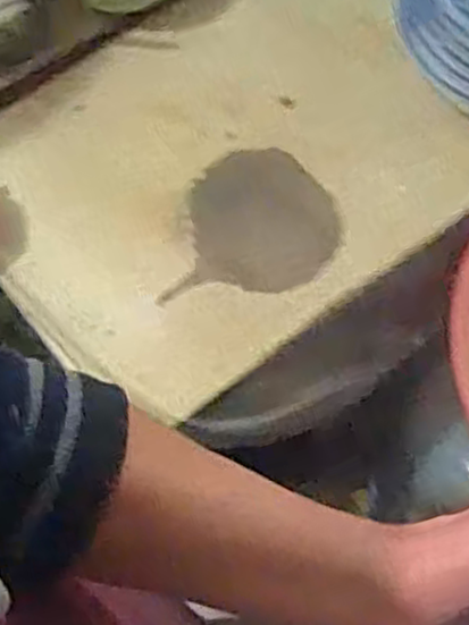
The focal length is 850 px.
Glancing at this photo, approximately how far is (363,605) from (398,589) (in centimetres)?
1.8

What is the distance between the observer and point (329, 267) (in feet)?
2.36

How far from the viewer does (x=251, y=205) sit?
2.482 ft

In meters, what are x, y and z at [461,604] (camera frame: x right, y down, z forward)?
(0.108, 0.139, 0.400)

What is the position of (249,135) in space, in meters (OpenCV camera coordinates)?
(0.014, -0.161, 0.782)

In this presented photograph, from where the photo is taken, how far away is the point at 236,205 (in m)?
0.76

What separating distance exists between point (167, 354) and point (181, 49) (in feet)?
1.00

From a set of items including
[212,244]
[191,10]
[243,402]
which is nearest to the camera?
[243,402]

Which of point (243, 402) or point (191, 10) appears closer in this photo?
point (243, 402)

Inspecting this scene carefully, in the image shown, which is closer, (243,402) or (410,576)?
(410,576)

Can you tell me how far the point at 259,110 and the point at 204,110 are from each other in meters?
0.05

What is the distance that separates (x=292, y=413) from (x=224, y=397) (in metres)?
0.06

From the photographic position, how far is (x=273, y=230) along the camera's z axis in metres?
0.74

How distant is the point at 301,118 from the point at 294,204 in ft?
0.30

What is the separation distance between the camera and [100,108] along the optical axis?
2.579 ft

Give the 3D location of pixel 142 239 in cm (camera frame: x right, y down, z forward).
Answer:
(-7.9, -6.2, 74.0)

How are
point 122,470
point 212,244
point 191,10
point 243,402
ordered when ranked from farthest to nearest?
point 191,10
point 212,244
point 243,402
point 122,470

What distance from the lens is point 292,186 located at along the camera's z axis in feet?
2.50

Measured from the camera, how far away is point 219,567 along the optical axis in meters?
0.39

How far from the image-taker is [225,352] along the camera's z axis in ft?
2.26

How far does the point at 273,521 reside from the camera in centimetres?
39.5

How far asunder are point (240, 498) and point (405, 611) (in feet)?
0.32

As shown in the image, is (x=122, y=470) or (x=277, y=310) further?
(x=277, y=310)
